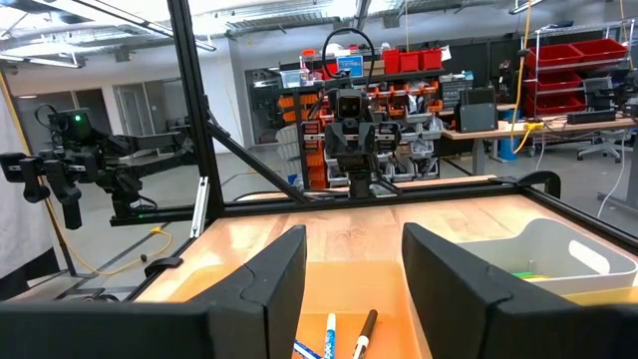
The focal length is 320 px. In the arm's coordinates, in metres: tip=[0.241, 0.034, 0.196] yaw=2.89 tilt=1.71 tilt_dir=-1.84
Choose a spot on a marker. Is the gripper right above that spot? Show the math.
Marker: pixel (366, 332)
Where the gripper would land: below the picture
Gap right in the picture ~ 0.015 m
Gap up in the picture ~ 0.199 m
Picture right, in the arm's axes = (cos(yaw), sin(yaw)) = (cos(2.89), sin(2.89)) = (-0.969, 0.249)
Picture up, in the arm's axes = (-sin(yaw), cos(yaw)) = (-0.249, -0.969)
Move = gap right * picture right + gap up * picture up = 0.015 * (-0.969, 0.249) + 0.199 * (-0.249, -0.969) = (-0.064, -0.189) m
Target = tip + move = (0.241, 0.034) + (-0.064, -0.189) = (0.177, -0.155) m
Distance to move = sqrt((-0.064)**2 + (-0.189)**2) = 0.200 m
Lined up (within 0.02 m)? 0.200 >= 0.02, so no
